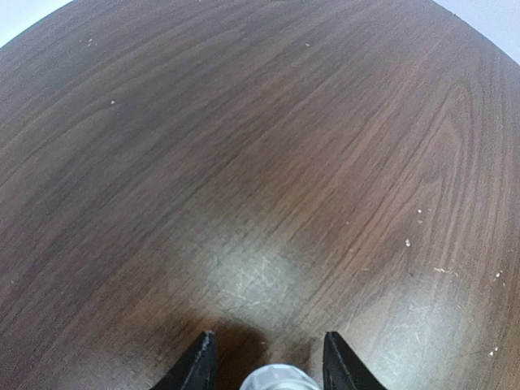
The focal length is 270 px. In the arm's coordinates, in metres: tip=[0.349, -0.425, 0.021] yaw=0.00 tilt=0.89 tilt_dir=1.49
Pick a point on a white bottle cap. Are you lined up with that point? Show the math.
White bottle cap: at (278, 379)
Spot straight below the gripper: (267, 343)
Error right in the picture ≈ 0.004 m
Error up in the picture ≈ -0.015 m
Picture right, in the arm's axes = (cos(yaw), sin(yaw)) = (cos(0.00), sin(0.00)) = (1.000, 0.000)
Picture up, in the arm's axes = (-sin(yaw), cos(yaw)) = (0.000, 1.000)
Move = error right × picture right + error up × picture up = 0.004 × (1.000, 0.000) + (-0.015) × (0.000, 1.000) = (0.004, -0.015) m
New position = tip + move = (0.349, -0.425) + (0.004, -0.015) = (0.353, -0.440) m
Length of the move = √(0.004² + (-0.015)²) = 0.016 m
Lined up (within 0.02 m)? 0.016 < 0.02, so yes
